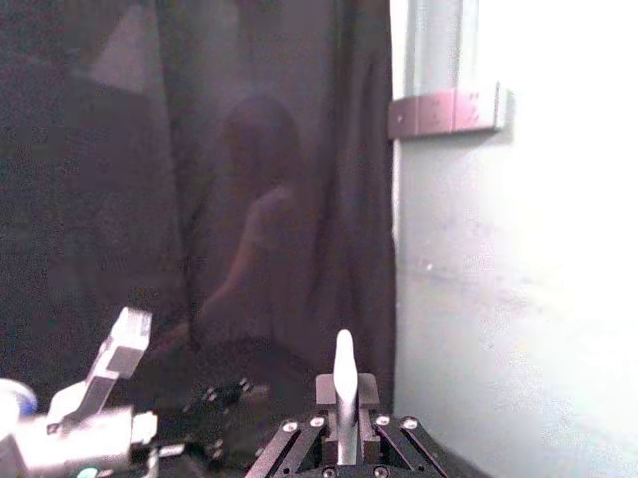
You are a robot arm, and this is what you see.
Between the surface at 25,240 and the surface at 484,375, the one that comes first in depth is the surface at 25,240.
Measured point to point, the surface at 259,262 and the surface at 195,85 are 0.40m apart.
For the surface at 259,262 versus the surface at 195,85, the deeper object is the surface at 259,262.
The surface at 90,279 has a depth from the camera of 0.75m.
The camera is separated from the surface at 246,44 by 0.81m.
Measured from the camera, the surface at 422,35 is 0.86m away.
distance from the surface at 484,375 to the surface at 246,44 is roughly 0.86m
